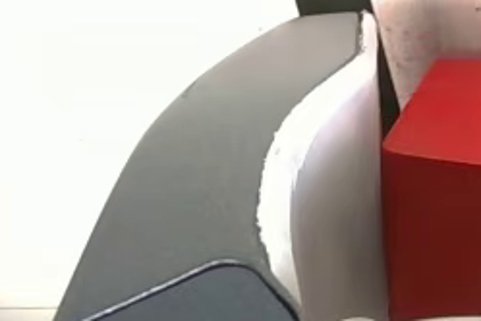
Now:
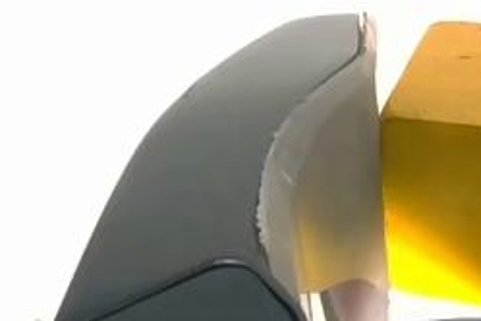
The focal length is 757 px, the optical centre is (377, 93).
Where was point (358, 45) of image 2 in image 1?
moved
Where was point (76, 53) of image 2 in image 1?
out of view
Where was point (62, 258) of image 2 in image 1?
out of view
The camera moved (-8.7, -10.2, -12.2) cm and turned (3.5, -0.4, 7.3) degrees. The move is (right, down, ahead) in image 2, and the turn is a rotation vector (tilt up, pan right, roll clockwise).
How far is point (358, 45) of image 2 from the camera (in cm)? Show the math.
In image 1: it moved, so can't triangulate
Depth ≈ 10.0 cm
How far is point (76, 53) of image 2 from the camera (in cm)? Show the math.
In image 1: out of view, so can't triangulate
Depth ≈ 28.1 cm
